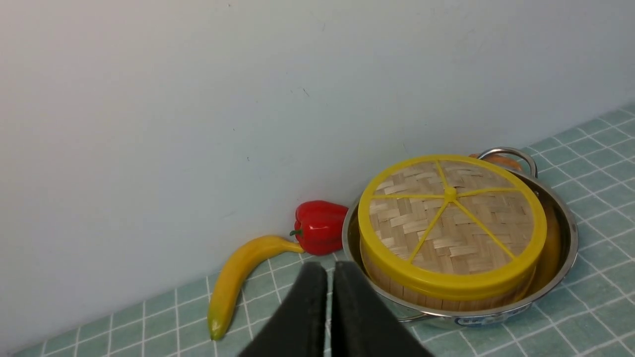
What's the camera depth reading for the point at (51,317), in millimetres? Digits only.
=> 629
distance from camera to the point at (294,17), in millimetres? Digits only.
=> 521
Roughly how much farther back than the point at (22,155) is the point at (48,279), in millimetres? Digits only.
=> 96
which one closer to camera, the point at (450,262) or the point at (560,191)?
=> point at (450,262)
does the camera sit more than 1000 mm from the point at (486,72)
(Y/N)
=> N
